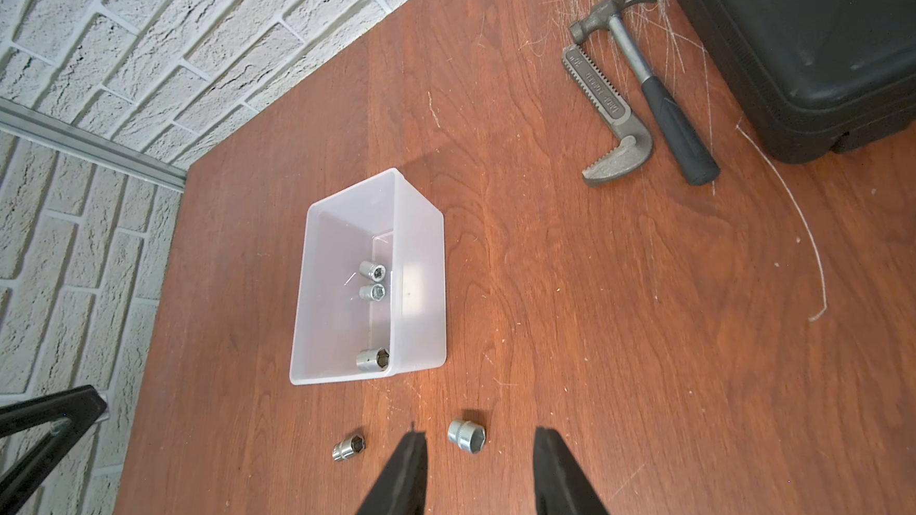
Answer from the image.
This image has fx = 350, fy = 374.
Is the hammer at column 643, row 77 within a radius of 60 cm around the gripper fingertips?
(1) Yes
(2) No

1

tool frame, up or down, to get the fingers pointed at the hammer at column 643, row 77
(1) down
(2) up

2

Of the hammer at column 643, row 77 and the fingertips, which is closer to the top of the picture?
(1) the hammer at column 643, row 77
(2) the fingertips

1

